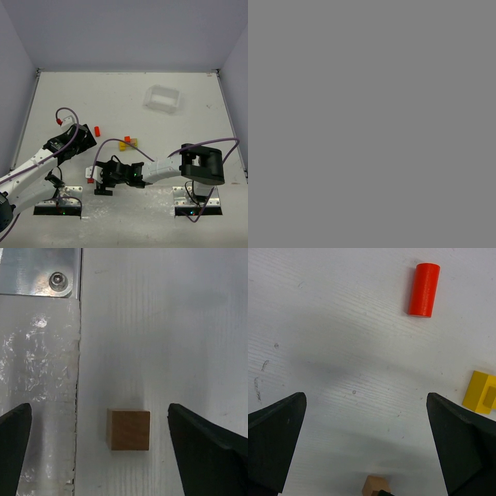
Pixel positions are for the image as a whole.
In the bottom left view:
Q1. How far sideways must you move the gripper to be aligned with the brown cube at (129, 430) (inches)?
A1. Right by 0.7 in.

